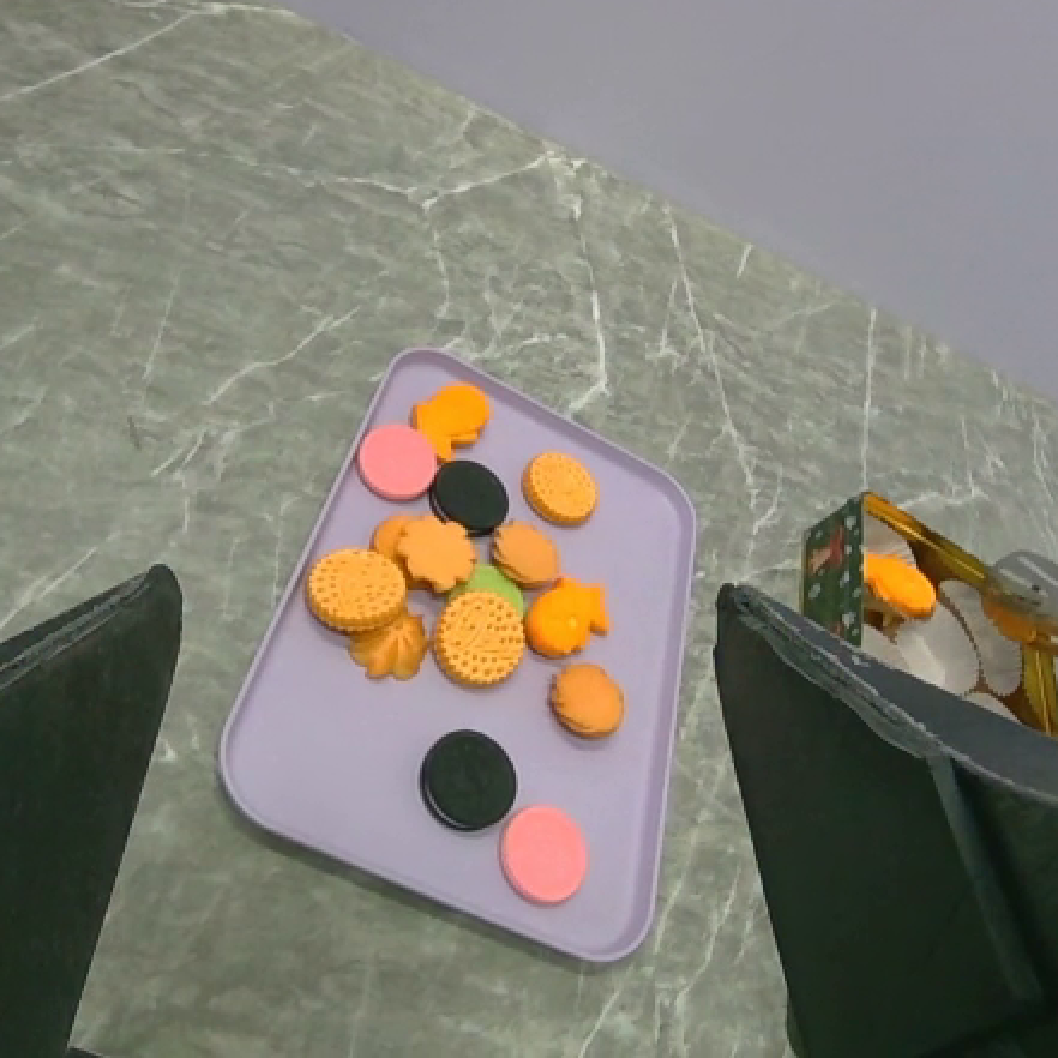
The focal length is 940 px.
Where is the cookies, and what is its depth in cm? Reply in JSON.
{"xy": [481, 639], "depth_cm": 47.5}
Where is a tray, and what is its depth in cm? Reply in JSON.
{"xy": [305, 725], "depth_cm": 42.8}
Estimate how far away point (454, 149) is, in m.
0.728
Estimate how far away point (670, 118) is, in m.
0.776
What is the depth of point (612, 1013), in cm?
42.3
